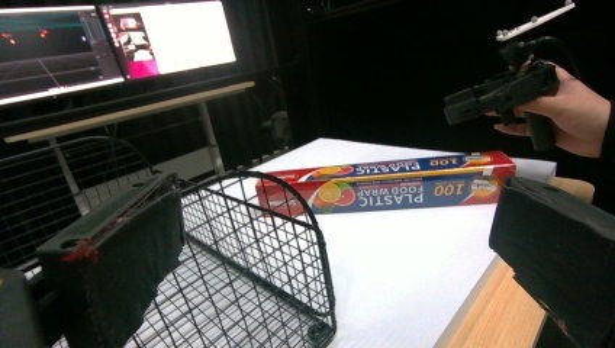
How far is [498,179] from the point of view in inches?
15.45

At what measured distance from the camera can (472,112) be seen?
404 mm

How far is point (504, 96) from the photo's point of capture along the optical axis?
0.38 meters

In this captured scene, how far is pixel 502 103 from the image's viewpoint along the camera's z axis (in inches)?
14.95

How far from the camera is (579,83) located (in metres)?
0.37

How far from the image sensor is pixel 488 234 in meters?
0.35

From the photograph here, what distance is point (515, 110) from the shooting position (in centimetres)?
40.9

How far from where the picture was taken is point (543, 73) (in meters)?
0.37

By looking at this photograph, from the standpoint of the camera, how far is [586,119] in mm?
351
